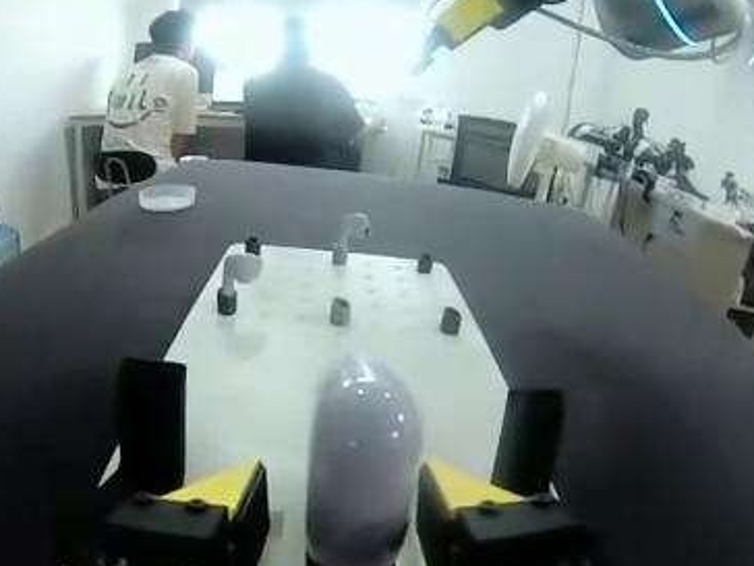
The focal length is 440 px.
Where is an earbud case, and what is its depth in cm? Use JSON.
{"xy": [359, 434], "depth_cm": 8.3}
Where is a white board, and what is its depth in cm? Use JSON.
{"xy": [386, 336], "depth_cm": 22.2}
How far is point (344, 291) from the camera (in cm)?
26.4
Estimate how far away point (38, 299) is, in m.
0.228
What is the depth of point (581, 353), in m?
0.238
